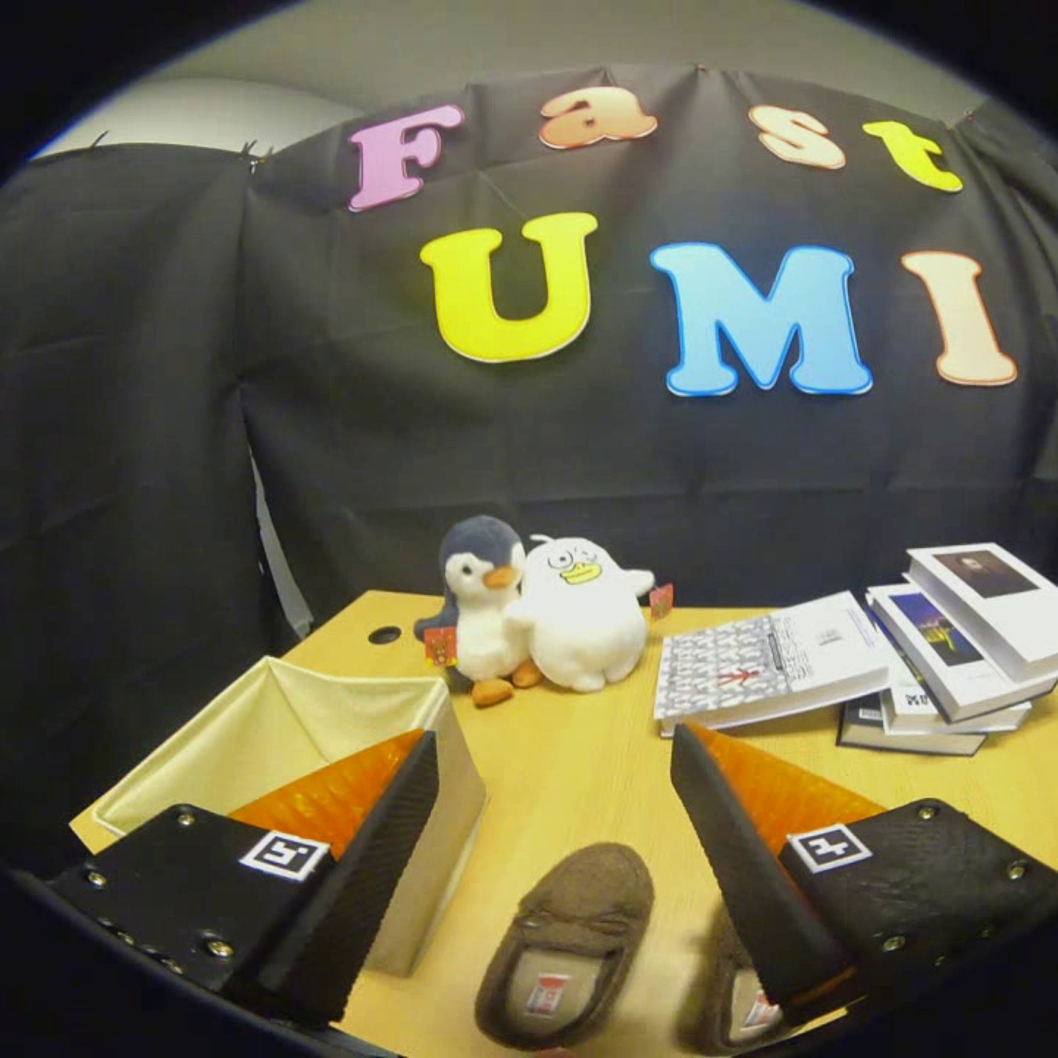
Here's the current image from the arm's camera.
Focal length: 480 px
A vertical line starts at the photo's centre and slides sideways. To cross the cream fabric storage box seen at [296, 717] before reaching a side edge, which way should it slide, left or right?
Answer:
left
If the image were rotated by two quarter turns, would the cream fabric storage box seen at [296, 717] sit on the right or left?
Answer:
right
